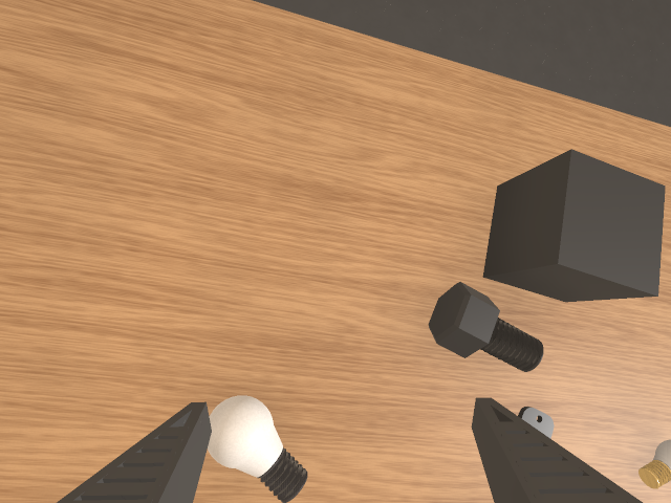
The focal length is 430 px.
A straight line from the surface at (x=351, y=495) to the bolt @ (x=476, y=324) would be 10.5 cm long.
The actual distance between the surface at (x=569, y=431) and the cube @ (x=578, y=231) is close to 12.6 cm.
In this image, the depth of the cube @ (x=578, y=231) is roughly 20.2 cm.
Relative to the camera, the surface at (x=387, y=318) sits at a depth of 23.2 cm.
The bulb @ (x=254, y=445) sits 17.8 cm from the camera.
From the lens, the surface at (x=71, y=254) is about 19.8 cm away.
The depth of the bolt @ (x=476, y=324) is 21.1 cm.
